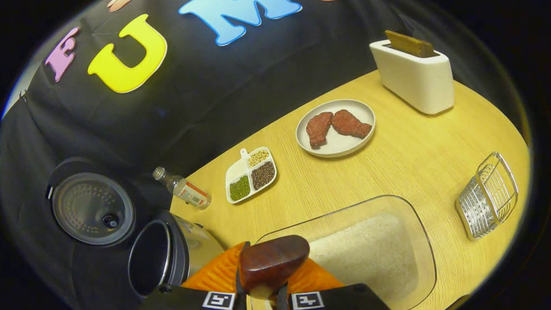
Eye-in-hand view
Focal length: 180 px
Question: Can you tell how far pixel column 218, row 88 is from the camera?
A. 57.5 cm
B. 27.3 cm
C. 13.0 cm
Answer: A. 57.5 cm

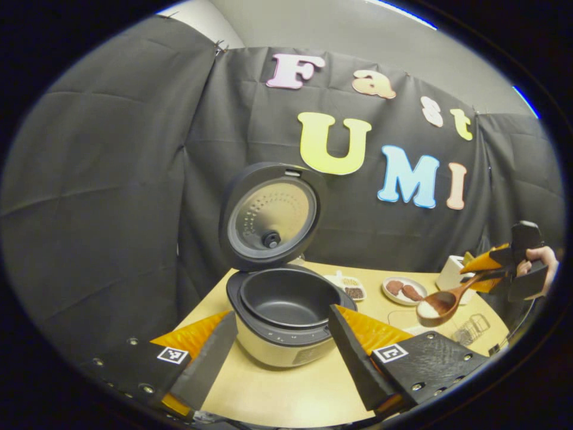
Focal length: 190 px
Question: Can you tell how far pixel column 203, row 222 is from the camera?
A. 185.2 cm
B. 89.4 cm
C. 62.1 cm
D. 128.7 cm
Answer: B. 89.4 cm

